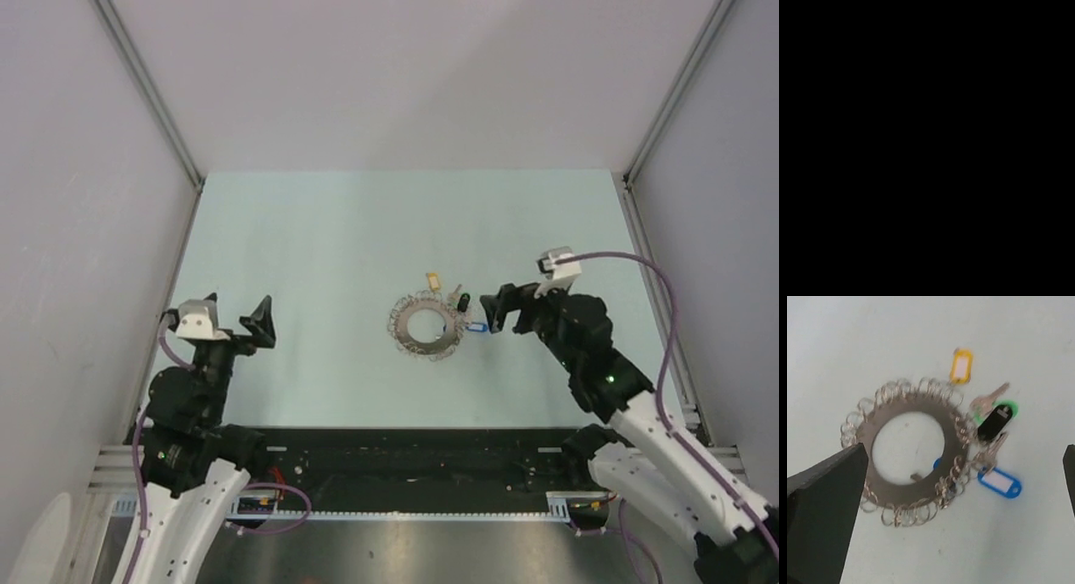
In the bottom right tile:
side-to-side offset of the blue tag at pixel (999, 483) from fingertips
In centimeters, please.
3.4 cm to the right
Is the black tag at pixel (992, 425) on the left or right of the gripper as seen in the photo?
right
How far does the camera sit from the black tag at pixel (992, 425) in centimeters?
38.2 cm
How far in front of the tool tip does the blue tag at pixel (999, 483) sit along the approach axis, ignoring sideways offset in centimeters?
8.5 cm
Is the fingertip distance to the yellow tag at pixel (961, 364) shorter than 12 cm?
nope
